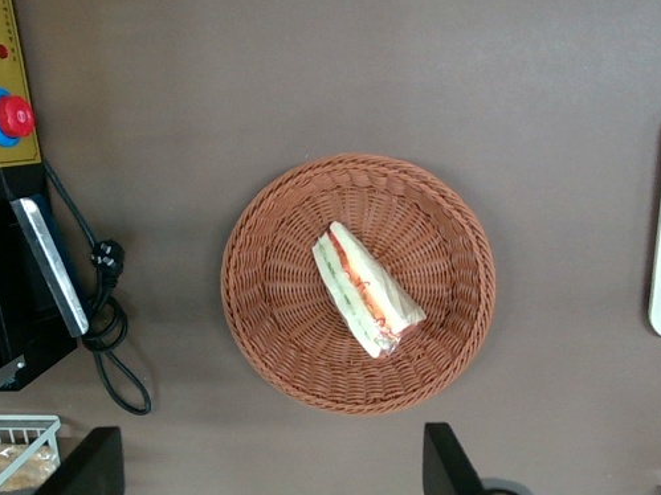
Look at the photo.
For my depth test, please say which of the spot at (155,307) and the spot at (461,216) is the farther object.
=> The spot at (155,307) is further away.
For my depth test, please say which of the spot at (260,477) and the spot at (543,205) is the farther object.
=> The spot at (260,477) is further away.
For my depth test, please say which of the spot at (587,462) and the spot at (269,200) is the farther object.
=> The spot at (587,462) is further away.
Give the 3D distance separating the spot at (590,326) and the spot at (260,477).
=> About 45.9cm.
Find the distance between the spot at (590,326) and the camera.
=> Around 59.0cm.
